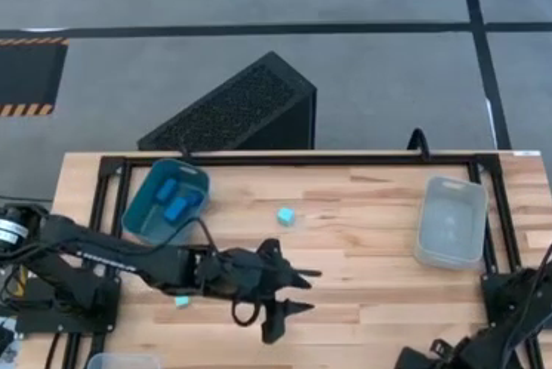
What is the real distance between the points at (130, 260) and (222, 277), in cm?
14.1
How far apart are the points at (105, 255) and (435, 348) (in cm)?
62.5
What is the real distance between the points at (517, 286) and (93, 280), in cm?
81.2
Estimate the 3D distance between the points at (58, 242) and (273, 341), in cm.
36.4
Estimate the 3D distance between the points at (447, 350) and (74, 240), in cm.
69.5
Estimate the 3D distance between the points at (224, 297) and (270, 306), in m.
0.082
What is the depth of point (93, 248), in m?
0.682
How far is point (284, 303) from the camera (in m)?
0.810
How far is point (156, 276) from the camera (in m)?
0.718
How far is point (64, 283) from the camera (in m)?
0.838
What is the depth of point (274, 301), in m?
0.804
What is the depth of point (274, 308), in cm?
79.8
